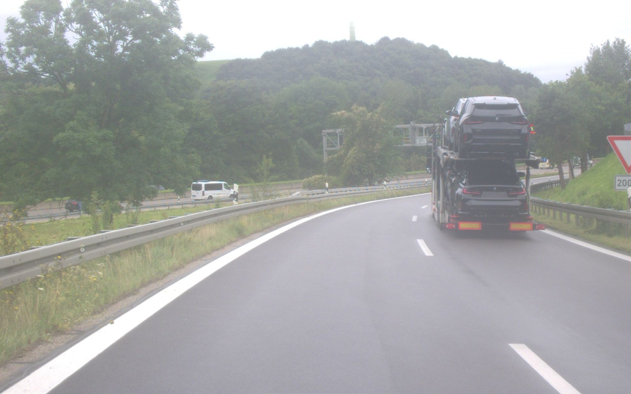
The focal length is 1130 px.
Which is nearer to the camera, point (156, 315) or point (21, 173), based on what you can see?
point (156, 315)

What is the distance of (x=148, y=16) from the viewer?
51326 mm

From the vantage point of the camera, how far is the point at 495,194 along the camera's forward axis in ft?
91.4

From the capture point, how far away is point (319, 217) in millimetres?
42460

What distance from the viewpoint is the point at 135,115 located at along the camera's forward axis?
53.4 meters

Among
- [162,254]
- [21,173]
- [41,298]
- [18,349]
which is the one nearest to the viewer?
[18,349]

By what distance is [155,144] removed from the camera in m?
50.8

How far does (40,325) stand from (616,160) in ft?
73.5

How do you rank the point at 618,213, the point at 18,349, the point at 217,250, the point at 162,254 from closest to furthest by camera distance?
the point at 18,349 → the point at 162,254 → the point at 217,250 → the point at 618,213

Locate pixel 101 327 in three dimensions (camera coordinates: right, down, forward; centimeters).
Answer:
(-210, 127, 1108)

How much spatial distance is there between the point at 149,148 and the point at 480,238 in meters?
29.7

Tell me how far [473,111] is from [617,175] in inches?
191

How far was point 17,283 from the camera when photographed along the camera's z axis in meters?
10.8

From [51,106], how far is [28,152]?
245 centimetres

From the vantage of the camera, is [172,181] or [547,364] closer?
[547,364]

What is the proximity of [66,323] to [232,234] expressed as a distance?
48.0 feet

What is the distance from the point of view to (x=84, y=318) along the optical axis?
37.7 ft

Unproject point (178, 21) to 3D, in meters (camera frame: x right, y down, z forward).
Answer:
(-6.63, -8.46, 54.71)

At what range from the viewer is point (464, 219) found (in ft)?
93.1

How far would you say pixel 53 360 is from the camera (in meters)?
9.48

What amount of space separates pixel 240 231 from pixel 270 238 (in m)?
1.55

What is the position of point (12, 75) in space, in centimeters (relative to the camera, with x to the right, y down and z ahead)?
(-1372, -545, 5107)

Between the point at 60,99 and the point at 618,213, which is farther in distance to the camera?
the point at 60,99
